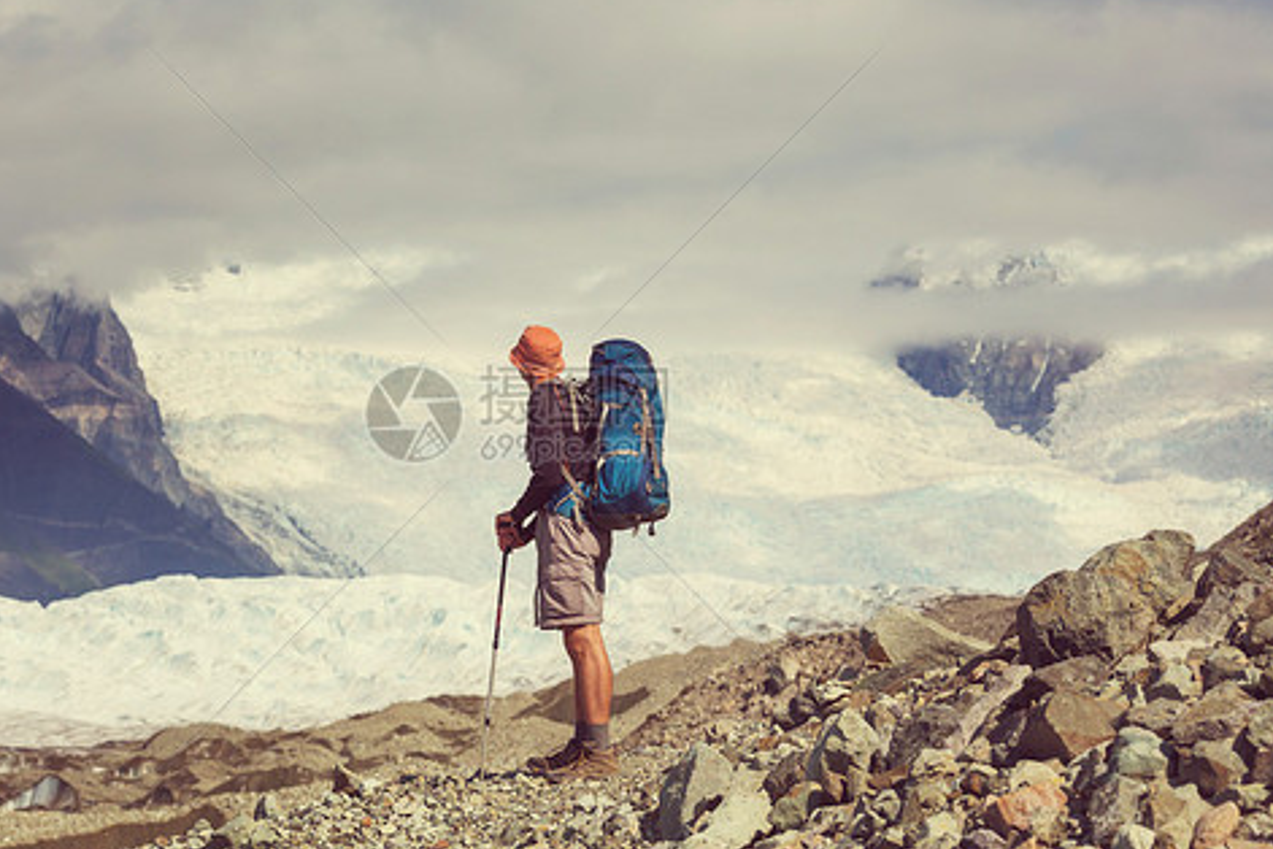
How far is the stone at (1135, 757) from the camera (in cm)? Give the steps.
Edge pixels: (1108, 760), (1168, 760)
True size ≈ 28.3 cm
Apparent size = 1168 - 1108 = 60 px
Focal length ≈ 1490 px
Distance = focal length · true size / apparent size = 1490 · 28.3 / 60 = 702.8 cm
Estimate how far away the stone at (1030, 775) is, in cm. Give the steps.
Edge pixels: (1004, 774), (1061, 766)
True size ≈ 28.4 cm
Apparent size = √((1061 - 1004)² + (774 - 766)²) = 58 px
Distance = focal length · true size / apparent size = 1490 · 28.4 / 58 = 729.6 cm
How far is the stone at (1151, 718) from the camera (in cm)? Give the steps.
Edge pixels: (1126, 712), (1184, 712)
True size ≈ 29.4 cm
Apparent size = 1184 - 1126 = 58 px
Distance = focal length · true size / apparent size = 1490 · 29.4 / 58 = 755.3 cm
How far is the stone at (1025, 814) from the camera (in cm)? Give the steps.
Edge pixels: (985, 810), (1066, 810)
True size ≈ 38.2 cm
Apparent size = 1066 - 985 = 81 px
Distance = focal length · true size / apparent size = 1490 · 38.2 / 81 = 702.7 cm
